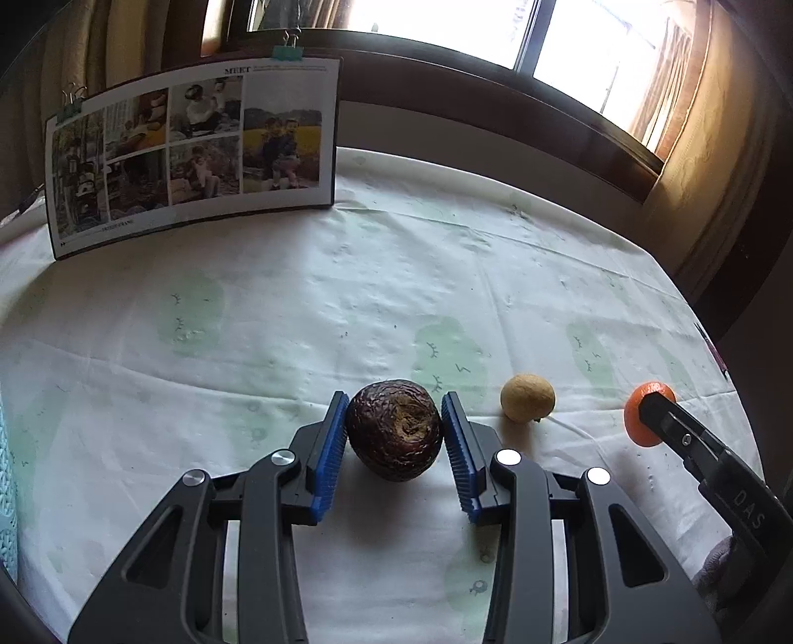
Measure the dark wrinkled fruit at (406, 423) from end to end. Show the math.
Physical size: about 3.5 cm
Edges: (353, 450), (437, 408)
Size in pixels = sqrt((437 - 353)^2 + (450 - 408)^2) = 94 px
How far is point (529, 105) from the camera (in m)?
0.485
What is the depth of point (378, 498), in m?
0.112
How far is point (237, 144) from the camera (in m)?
0.194
